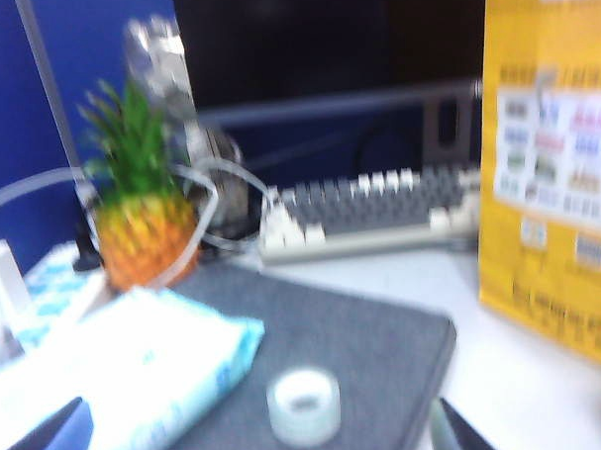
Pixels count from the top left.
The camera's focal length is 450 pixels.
Operator: Estimate the distance between the camera and the surface at [39, 105]. Give it in cm.
Robot: 58.0 centimeters.
Operator: distance camera the tape roll located at [304, 407]
Give it in cm.
Robot: 28.6 centimeters.
Operator: Give me the range from the camera to the tissue pack located at [146, 371]. Give it in cm.
Robot: 29.3 centimeters.
Operator: Say the depth of the surface at [296, 10]. Give it in cm.
Robot: 44.7 centimeters.
Operator: The pineapple located at [140, 207] vs the surface at [550, 188]: how much deeper into the scene is the first? Give it in cm.
Robot: 12.6 centimeters.
Operator: What's the depth of the surface at [278, 107] in this frame? Give it in cm.
Robot: 48.6 centimeters.
